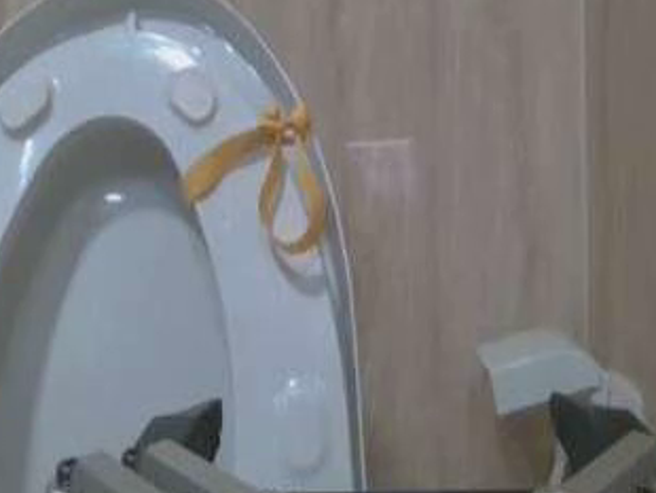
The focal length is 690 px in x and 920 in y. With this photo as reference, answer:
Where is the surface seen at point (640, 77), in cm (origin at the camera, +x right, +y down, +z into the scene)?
(30.8, -12.5, 65.1)

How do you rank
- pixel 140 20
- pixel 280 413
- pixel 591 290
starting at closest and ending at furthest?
pixel 280 413
pixel 140 20
pixel 591 290

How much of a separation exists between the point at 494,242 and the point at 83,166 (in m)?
0.46

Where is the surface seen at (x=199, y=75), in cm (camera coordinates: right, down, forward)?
(-9.9, -10.2, 53.9)

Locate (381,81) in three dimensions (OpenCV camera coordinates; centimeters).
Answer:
(6.6, -14.9, 80.9)

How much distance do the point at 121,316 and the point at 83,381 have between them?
4.8 centimetres

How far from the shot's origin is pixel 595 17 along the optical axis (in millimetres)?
766

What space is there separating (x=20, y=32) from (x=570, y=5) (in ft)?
1.94

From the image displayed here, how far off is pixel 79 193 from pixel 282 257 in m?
0.19

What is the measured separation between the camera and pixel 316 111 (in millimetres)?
813

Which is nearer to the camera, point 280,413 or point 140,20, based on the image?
point 280,413

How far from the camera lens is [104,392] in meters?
0.56

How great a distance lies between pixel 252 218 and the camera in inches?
19.73

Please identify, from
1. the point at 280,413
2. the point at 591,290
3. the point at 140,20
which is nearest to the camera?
the point at 280,413

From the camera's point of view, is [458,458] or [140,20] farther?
[458,458]

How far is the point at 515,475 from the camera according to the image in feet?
2.57

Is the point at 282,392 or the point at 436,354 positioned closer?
the point at 282,392

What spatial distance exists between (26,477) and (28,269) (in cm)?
12.0

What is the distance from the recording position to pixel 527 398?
669 millimetres

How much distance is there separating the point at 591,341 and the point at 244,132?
0.47 m

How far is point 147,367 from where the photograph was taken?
1.843 ft

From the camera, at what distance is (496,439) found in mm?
788

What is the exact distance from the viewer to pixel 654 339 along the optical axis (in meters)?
0.63
